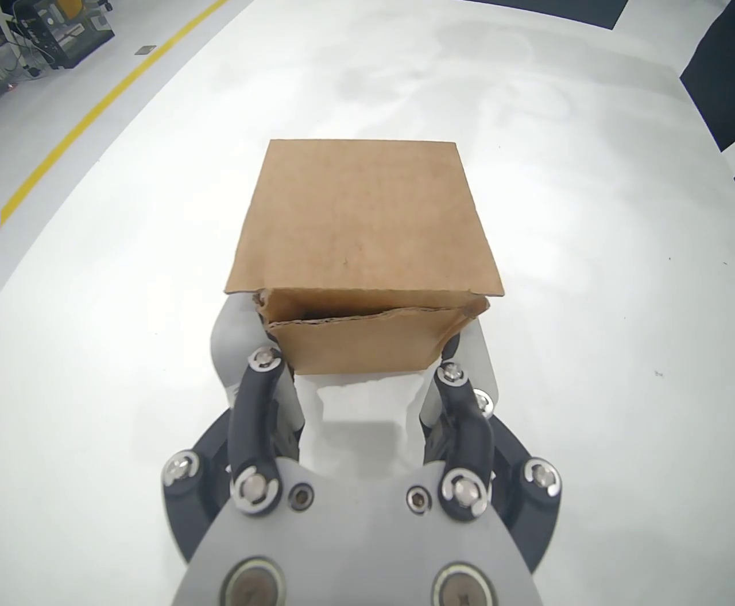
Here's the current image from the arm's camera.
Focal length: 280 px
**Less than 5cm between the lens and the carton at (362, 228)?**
No

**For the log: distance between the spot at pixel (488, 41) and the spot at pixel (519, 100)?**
12.4cm

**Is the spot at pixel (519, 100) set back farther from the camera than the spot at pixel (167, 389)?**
Yes

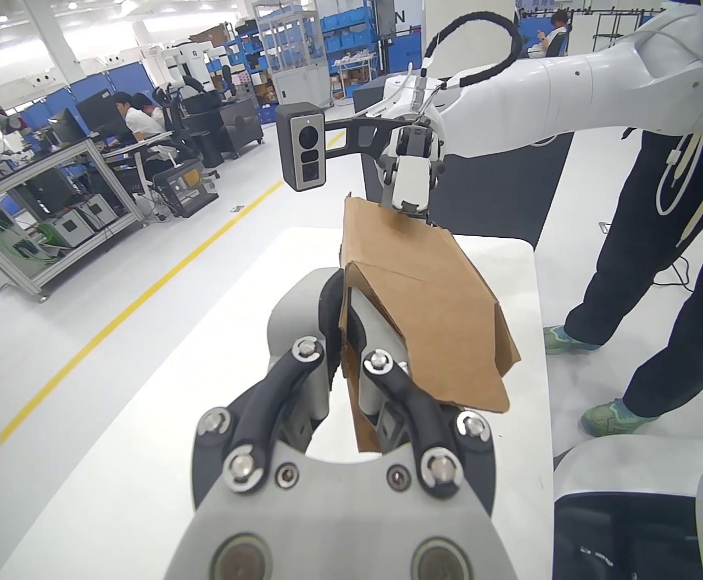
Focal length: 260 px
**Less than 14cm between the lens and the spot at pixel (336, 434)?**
No

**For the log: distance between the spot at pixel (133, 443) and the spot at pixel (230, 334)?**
21.7cm

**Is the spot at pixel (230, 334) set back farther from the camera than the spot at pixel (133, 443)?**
Yes

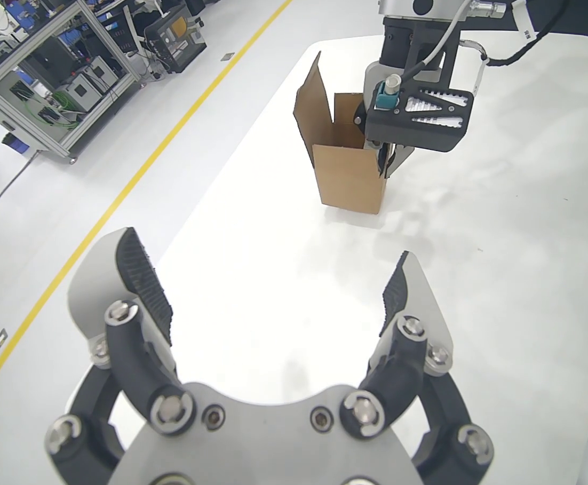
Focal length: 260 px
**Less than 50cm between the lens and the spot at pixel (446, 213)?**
Yes

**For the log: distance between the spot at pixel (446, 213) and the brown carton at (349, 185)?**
14.2cm

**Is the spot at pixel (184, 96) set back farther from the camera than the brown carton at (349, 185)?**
Yes

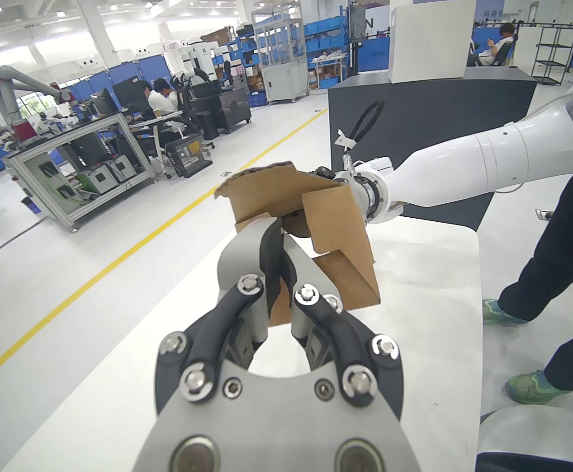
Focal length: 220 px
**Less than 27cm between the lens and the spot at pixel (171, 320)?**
No

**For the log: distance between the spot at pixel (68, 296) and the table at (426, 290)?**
221.6cm

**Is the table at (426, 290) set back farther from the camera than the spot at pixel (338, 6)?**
No

